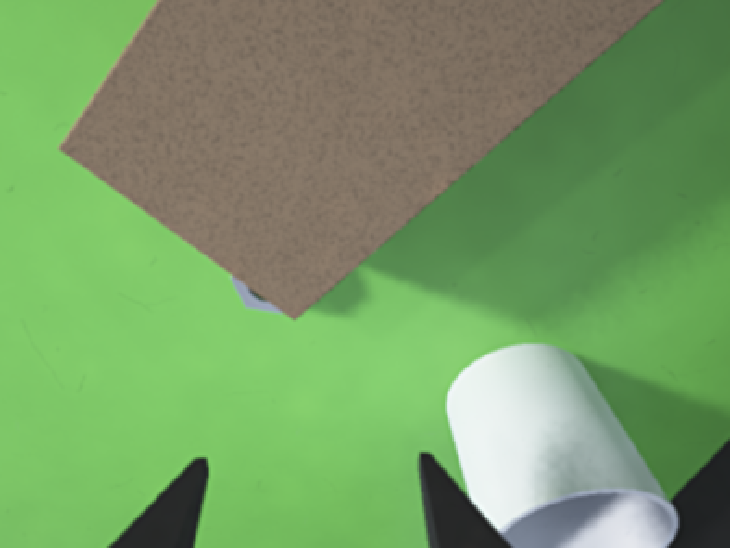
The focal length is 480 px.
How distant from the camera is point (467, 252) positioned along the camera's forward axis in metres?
0.255

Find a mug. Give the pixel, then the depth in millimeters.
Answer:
[553, 454], 226 millimeters

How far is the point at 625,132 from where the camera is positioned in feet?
0.746

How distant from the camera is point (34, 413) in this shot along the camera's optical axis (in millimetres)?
296

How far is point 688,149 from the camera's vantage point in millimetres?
234

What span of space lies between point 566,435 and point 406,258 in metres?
0.117

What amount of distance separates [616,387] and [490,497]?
0.135 metres

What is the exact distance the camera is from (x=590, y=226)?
0.826ft

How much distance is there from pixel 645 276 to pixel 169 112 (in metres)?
0.251

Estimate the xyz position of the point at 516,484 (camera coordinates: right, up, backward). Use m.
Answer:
(0.071, -0.100, -0.225)

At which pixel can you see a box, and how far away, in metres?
(386,39), 0.141 metres

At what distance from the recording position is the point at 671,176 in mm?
240

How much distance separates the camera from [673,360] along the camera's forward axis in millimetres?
306

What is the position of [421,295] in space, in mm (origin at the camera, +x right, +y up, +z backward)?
(31, -12, -267)

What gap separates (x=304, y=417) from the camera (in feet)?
1.026
